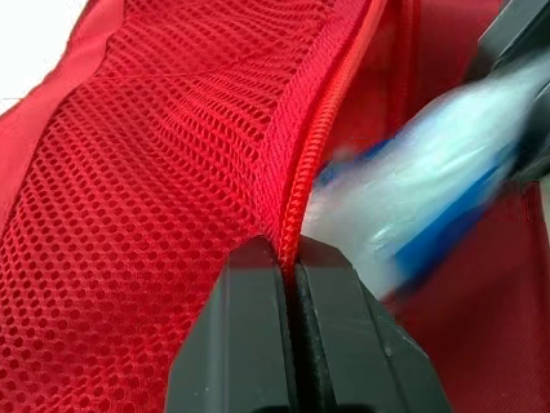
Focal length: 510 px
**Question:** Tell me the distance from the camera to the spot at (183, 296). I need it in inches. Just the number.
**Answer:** 4.4

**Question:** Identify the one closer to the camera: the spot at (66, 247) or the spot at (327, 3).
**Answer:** spot at (66, 247)

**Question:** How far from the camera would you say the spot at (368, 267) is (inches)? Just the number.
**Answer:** 4.1

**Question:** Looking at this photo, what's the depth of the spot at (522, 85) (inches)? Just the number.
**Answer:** 4.2

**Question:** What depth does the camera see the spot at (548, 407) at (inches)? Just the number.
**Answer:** 4.4

